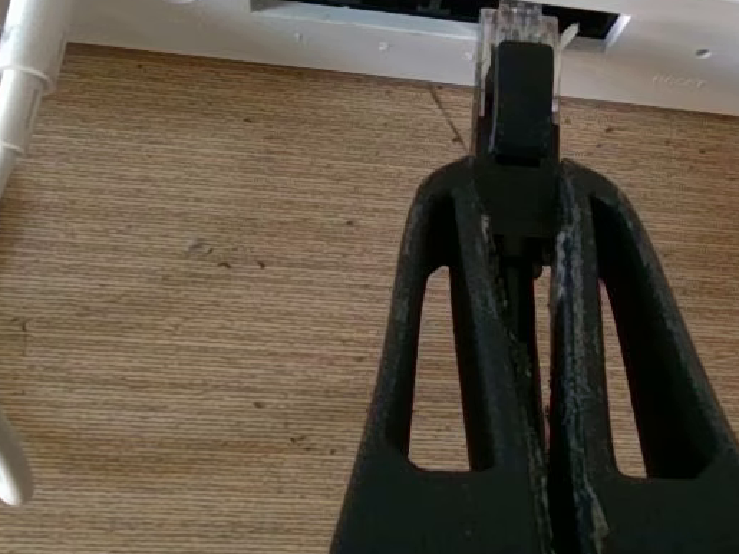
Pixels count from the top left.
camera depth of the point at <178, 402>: 5.5 inches
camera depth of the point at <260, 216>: 5.9 inches
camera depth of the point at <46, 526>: 5.3 inches
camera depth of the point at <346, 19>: 5.7 inches
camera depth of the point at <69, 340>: 5.6 inches
